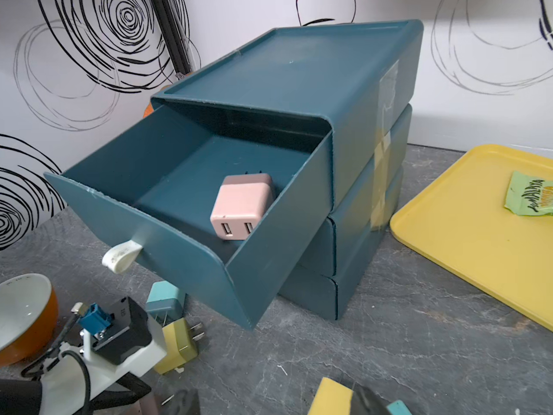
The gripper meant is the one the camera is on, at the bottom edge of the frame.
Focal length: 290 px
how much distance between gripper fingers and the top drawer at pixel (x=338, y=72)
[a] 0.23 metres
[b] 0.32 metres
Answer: a
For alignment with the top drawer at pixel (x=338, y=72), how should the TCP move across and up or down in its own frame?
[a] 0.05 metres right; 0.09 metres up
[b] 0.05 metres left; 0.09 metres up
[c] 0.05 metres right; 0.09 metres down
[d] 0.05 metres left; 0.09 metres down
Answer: a
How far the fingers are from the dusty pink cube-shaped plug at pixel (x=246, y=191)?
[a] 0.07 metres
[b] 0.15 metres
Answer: b
